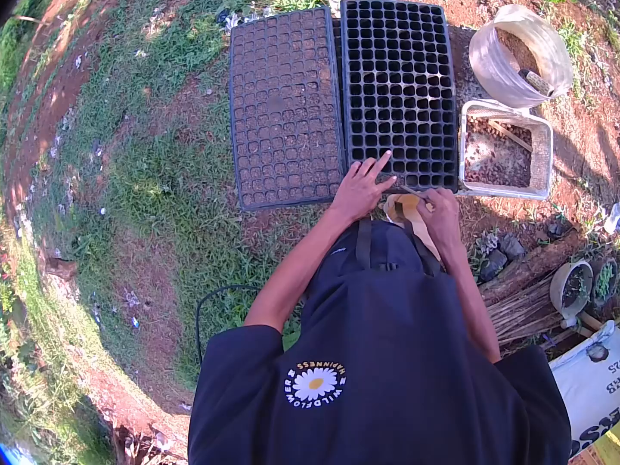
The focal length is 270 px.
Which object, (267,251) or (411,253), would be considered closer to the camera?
(411,253)

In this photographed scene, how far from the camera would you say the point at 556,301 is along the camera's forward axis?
0.949 meters

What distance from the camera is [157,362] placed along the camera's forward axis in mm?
2008

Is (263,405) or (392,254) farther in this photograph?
(392,254)

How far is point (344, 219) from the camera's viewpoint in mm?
515

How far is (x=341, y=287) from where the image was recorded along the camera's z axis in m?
0.372

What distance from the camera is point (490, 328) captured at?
0.359 m

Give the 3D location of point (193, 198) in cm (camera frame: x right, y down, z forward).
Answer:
(-72.1, -20.7, 150.5)

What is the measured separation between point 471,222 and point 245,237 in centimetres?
130.0

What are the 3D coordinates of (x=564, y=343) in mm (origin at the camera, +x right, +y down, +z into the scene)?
(1858, 852, 1138)

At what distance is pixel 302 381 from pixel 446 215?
1.255 ft

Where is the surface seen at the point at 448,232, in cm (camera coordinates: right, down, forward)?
(25.6, 0.0, 44.5)

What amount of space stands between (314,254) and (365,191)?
17.1 cm

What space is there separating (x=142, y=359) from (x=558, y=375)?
10.973 feet

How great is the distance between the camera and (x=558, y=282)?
88.8 cm

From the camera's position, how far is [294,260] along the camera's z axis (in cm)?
44.0

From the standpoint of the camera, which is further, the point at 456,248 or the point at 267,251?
the point at 267,251

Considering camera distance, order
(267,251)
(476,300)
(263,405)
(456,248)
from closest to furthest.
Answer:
1. (263,405)
2. (476,300)
3. (456,248)
4. (267,251)

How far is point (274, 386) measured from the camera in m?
0.231

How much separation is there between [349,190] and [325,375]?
37.5 centimetres

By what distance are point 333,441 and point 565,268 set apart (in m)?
1.561

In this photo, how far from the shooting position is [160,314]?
1855 millimetres

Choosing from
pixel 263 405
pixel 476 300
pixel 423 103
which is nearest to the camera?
pixel 263 405
